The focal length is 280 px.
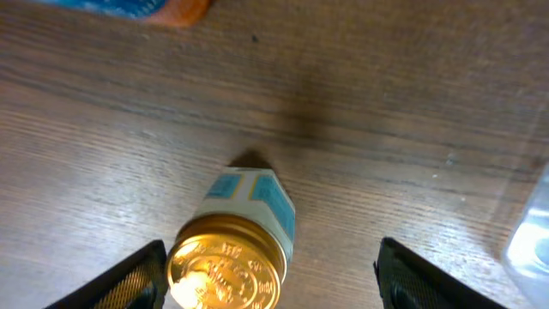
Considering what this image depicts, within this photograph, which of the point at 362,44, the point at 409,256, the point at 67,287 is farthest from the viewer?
the point at 67,287

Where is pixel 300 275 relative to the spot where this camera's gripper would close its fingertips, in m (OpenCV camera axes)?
(0.015, 0.031, 0.055)

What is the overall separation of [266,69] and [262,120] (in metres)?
0.02

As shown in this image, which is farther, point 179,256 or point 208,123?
point 208,123

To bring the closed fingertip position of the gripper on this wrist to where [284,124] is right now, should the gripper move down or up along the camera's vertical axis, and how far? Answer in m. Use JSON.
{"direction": "up", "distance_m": 0.047}

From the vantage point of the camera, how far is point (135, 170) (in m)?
0.14

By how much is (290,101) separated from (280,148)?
0.02m

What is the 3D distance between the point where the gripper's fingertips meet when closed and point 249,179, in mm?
33

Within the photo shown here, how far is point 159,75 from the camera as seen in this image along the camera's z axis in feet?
0.40

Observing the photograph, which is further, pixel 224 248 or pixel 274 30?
pixel 274 30

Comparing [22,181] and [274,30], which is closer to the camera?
[274,30]

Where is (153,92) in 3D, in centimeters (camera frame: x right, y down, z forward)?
(-5.4, -2.8, 12.4)

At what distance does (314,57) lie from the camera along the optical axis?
112 millimetres

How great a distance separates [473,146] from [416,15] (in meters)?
0.06

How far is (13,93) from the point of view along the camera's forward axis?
132 millimetres

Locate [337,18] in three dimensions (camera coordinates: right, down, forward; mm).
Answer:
(24, -52, 106)

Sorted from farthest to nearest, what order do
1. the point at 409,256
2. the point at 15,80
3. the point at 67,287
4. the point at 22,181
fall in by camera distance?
the point at 67,287 > the point at 22,181 > the point at 15,80 > the point at 409,256

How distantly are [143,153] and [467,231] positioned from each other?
0.16 metres

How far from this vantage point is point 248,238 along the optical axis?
0.290ft

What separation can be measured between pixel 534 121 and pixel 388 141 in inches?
2.22

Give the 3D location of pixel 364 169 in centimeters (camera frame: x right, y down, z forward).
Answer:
(4.0, 0.6, 12.6)

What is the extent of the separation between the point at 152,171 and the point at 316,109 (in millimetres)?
86

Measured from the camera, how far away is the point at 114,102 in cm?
12.8

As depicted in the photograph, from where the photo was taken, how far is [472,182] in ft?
0.40

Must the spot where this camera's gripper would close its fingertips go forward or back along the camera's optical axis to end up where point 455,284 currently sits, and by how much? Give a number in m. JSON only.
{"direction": "back", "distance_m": 0.032}

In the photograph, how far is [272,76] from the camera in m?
0.12

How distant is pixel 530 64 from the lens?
104 millimetres
